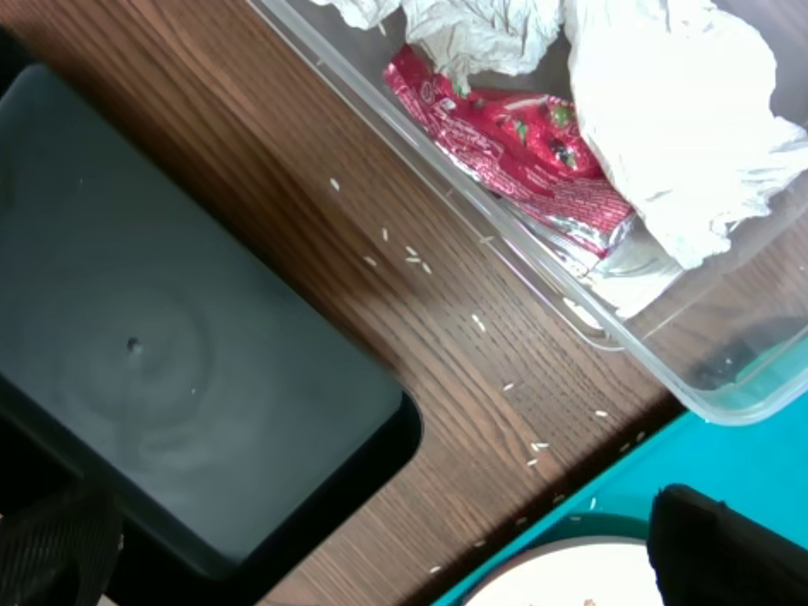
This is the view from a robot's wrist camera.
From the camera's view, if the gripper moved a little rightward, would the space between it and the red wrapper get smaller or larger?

smaller

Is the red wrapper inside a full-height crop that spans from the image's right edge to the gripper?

yes

